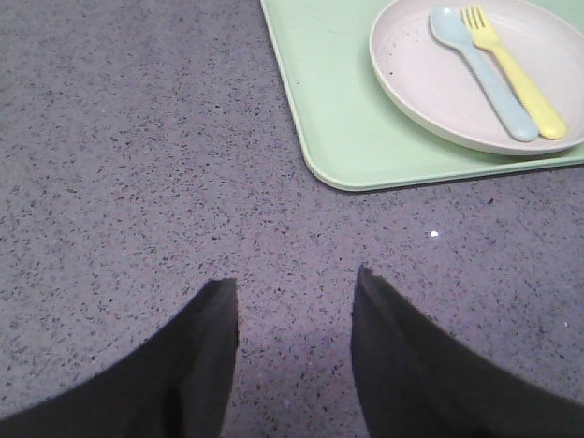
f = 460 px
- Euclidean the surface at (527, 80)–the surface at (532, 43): 0.053 m
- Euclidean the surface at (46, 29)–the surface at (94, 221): 0.207 m
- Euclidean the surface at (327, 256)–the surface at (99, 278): 0.136 m
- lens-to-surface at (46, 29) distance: 0.389 m
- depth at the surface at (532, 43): 0.409 m
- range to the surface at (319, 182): 0.323 m
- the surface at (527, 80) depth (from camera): 0.381 m
